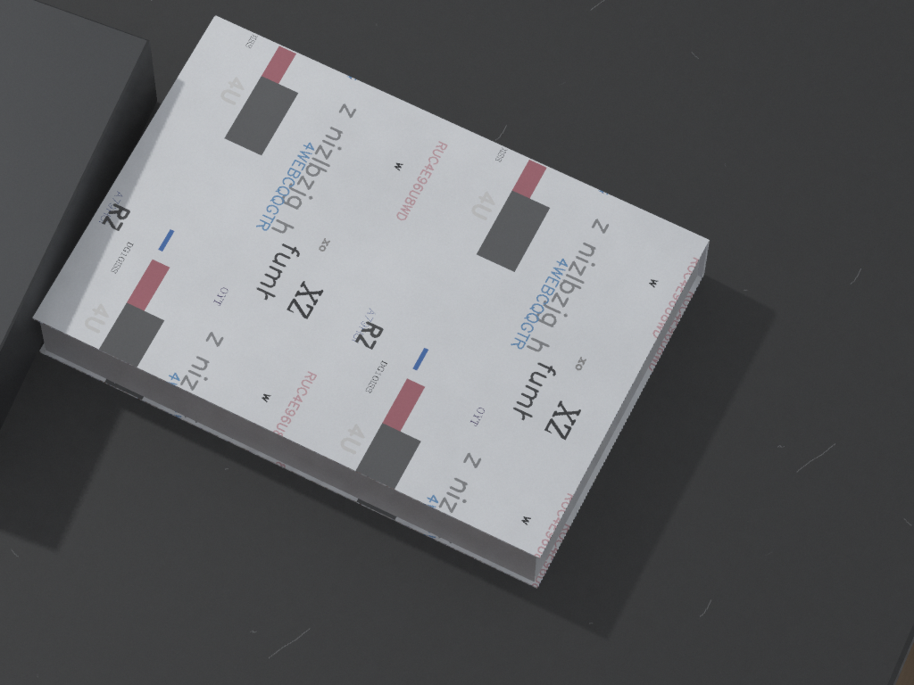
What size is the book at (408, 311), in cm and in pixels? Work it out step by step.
True size ≈ 21.8 cm
Endpoints: (119, 174), (628, 416)
Size in the image = √((628 - 119)² + (416 - 174)²) = 564 px
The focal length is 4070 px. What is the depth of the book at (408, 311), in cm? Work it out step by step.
Distance from the camera = focal length · true size / size in the image = 4070 · 21.8 / 564 = 157.3 cm
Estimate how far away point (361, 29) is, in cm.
164.0
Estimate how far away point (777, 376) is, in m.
1.579
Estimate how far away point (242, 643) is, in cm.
153.2
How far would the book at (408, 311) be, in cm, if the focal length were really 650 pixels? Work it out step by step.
Distance from the camera = focal length · true size / size in the image = 650 · 21.8 / 564 = 25.1 cm
